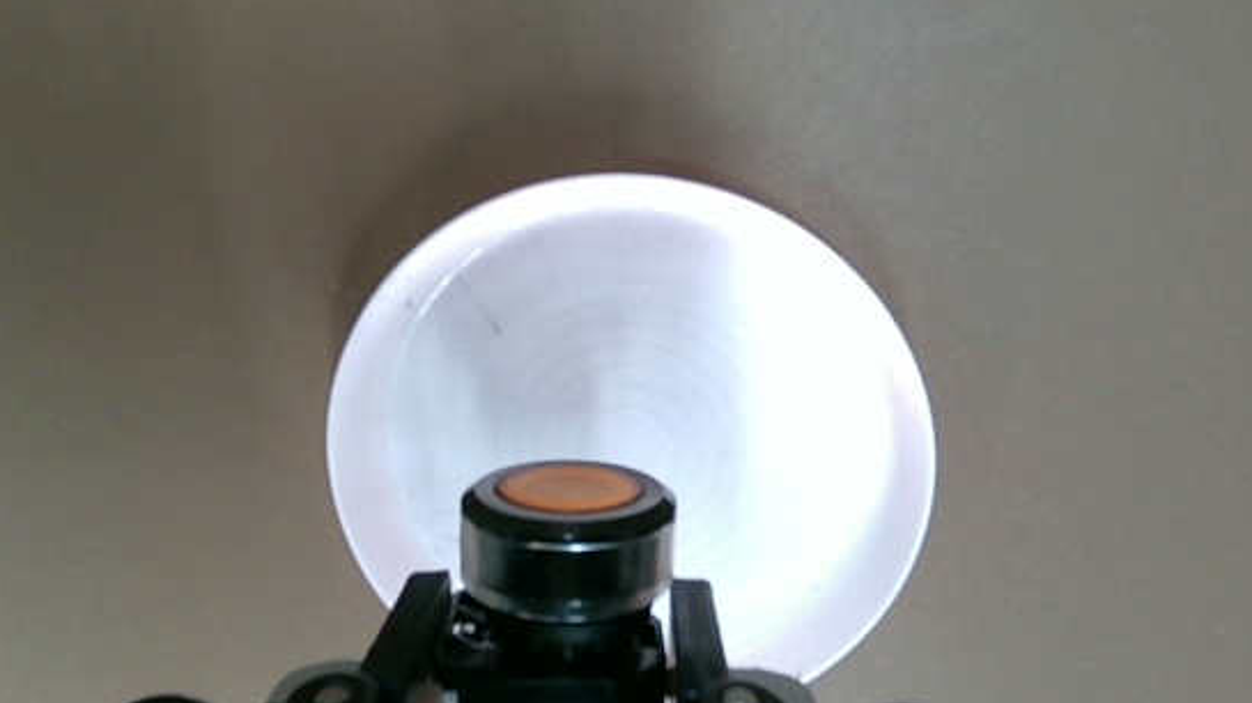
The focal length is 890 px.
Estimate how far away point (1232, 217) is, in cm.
24.8
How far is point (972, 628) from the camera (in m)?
0.29
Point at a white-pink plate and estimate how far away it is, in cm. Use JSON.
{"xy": [644, 327], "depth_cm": 26.0}
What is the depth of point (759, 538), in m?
0.28
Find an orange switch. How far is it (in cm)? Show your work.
Position in the image: (566, 557)
Endpoints: (460, 542), (671, 542)
Apparent span = 671 − 460 = 211 px
True span ≈ 3.5 cm
Distance from the camera = focal length × true span / apparent span = 890 × 3.5 / 211 = 14.8 cm
